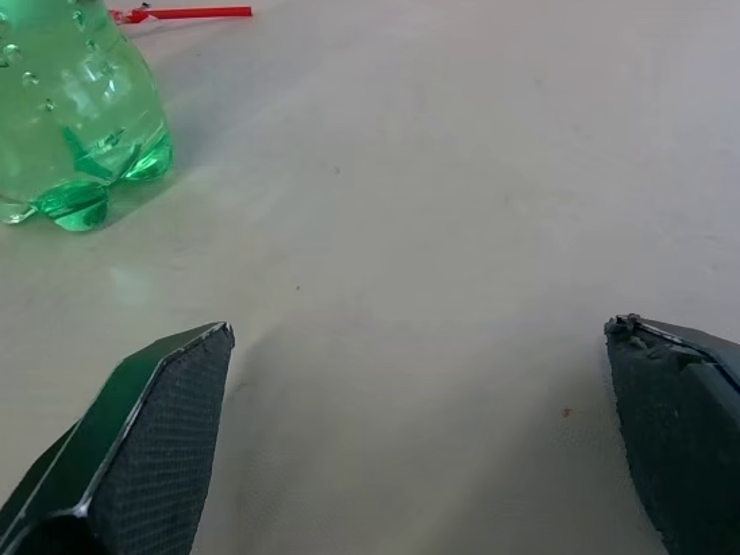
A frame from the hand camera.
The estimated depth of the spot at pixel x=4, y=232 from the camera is 15 centimetres.
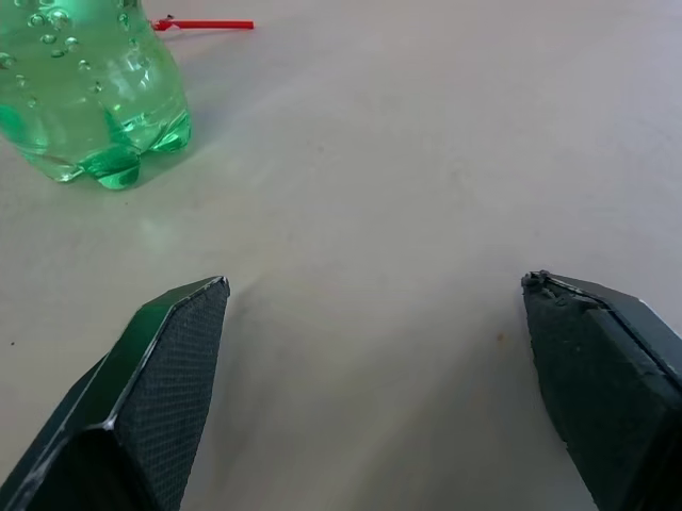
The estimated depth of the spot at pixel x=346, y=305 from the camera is 11 centimetres.
